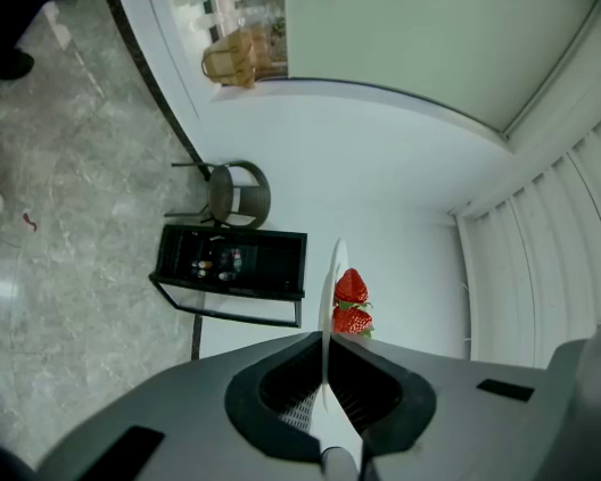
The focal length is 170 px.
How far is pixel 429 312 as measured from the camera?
1.300 meters

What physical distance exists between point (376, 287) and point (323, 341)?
154.6cm

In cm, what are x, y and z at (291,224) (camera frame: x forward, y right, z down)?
(167.5, -8.4, -15.6)

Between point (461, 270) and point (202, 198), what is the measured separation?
9.234 ft

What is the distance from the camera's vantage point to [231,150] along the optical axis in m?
1.208

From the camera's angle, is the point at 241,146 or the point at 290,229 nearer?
the point at 241,146

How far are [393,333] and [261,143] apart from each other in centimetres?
190.1

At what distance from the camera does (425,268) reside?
1.439 metres

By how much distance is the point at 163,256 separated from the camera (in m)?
1.063

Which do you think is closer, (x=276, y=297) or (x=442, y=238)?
(x=276, y=297)

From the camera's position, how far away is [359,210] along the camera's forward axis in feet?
5.435

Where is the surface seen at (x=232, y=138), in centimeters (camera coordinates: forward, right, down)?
(110.0, -48.7, -72.0)

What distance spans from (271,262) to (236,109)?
1.041 m

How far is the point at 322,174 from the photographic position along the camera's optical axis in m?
1.358

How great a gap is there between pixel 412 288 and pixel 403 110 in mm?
1465

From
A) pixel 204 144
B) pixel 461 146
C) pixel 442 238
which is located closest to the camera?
pixel 461 146

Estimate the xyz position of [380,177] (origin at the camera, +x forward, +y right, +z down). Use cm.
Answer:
(128.8, 65.2, -53.0)

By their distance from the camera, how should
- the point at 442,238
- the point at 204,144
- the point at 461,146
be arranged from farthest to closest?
the point at 442,238
the point at 204,144
the point at 461,146

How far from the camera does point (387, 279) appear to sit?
1448 millimetres

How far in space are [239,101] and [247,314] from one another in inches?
58.24

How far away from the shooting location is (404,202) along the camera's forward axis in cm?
153.0

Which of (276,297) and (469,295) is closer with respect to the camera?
(276,297)

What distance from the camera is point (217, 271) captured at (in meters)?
1.273
